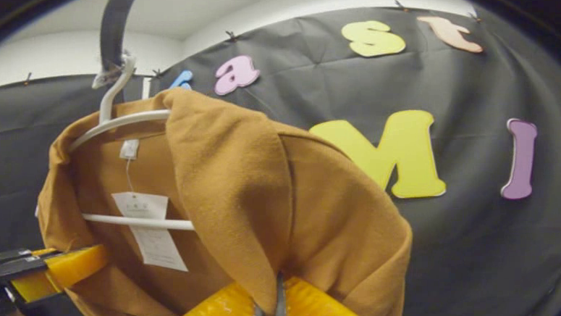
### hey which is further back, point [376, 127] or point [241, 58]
Point [241, 58].

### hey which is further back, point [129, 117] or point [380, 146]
Point [380, 146].

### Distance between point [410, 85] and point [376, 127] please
0.185 m.

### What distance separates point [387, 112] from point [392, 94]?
0.065 m.

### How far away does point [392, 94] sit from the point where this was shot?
0.499 m.

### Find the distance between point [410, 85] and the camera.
0.467 m.

